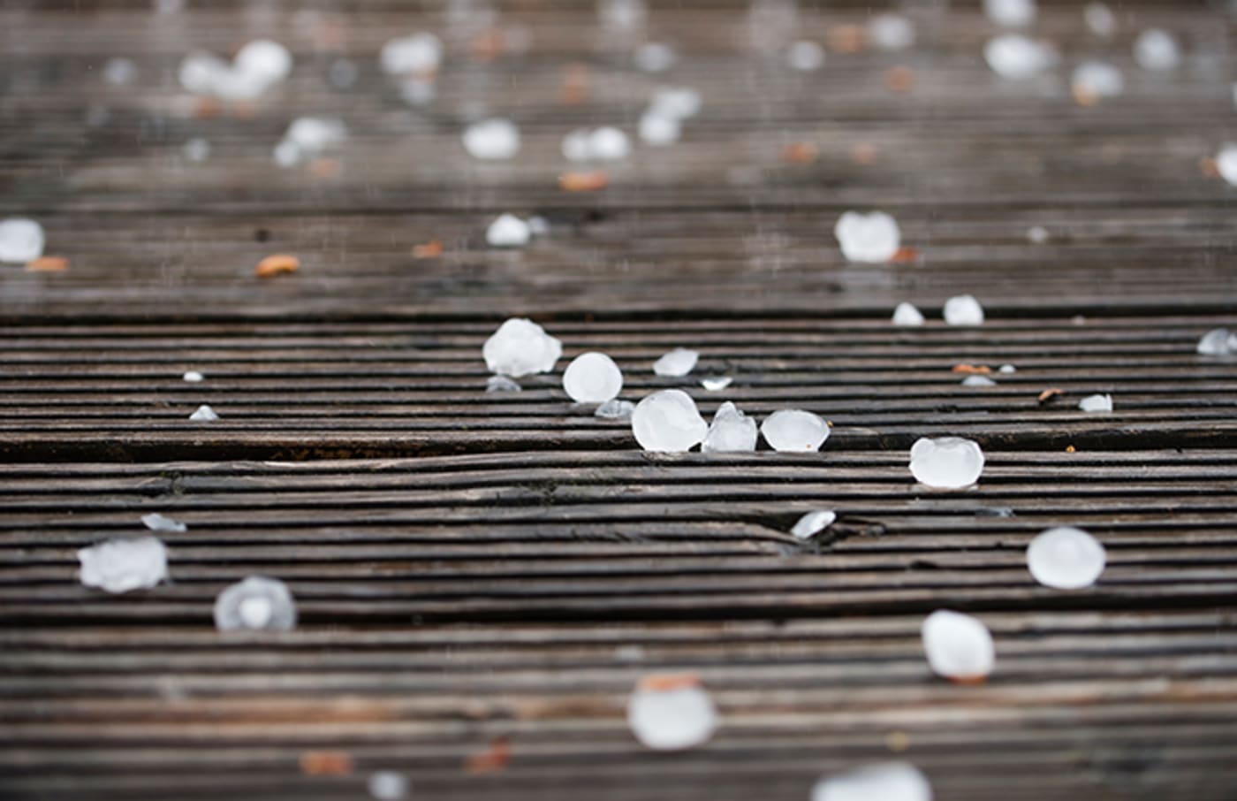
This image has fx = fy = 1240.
Query: Sanity check: how long is the small ice fragment at column 124, row 565 really? In cm, please. Leave out the unit.
Result: 1.8
